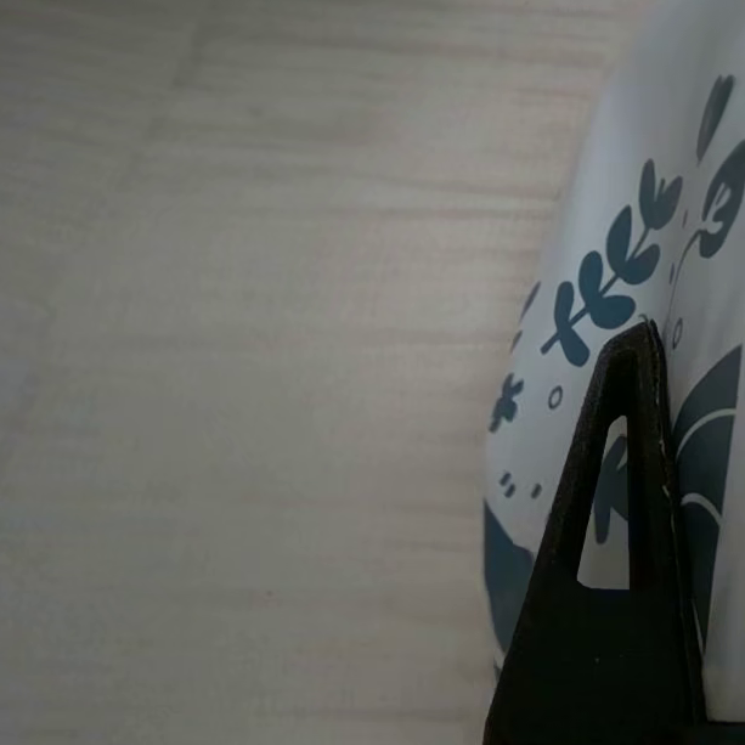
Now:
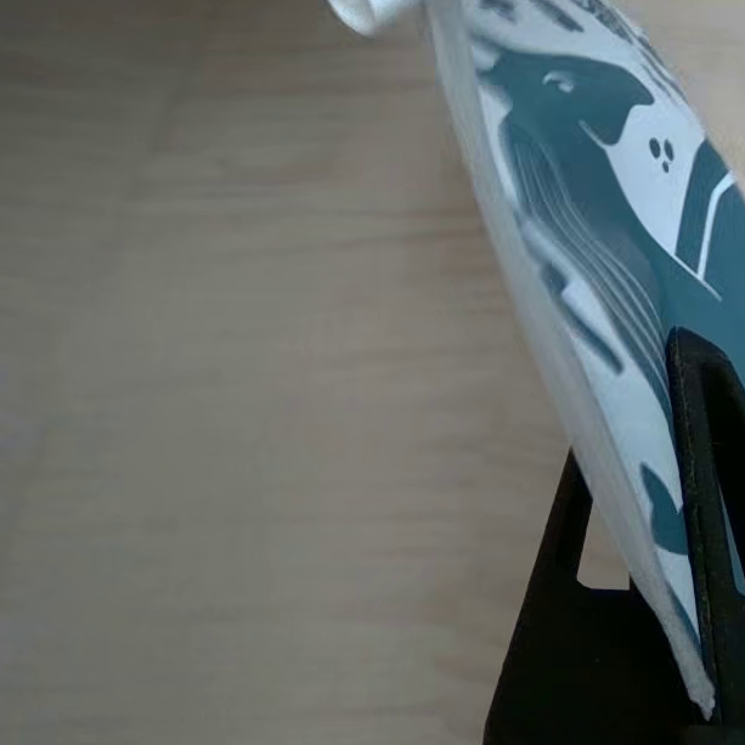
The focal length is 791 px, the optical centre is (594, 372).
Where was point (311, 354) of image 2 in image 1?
[337, 325]
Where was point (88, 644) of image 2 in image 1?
[71, 617]
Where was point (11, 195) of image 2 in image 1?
[11, 118]
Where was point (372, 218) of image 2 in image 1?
[410, 188]
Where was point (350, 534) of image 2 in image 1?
[369, 522]
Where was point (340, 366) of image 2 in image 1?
[368, 341]
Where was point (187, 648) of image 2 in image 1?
[183, 630]
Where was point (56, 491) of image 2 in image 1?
[44, 447]
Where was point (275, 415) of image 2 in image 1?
[293, 386]
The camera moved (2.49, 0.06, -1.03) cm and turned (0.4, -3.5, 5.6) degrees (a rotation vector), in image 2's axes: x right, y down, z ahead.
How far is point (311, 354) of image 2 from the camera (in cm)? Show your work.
Same point in image 1: (337, 325)
Lens distortion: small
With the camera's turn undone = (337, 325) rotated by (-0.4, 3.5, -5.6) degrees = (386, 354)
Disparity in x = 386 - 311 = 75 px
Pixels from centre = 386 - 594 = -208 px
Depth = (focal length * move right - pixels from centre * move ahead) / disparity = (791 * 2.49 - (-208) * (-1.03)) / 75 = (1969.59 - 214.24) / 75 = 1755.35 / 75 = 23.4 cm
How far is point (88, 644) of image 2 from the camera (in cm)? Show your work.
Same point in image 1: (71, 617)
Lens distortion: too large to triangulate
Estimated depth ~ 20.3 cm
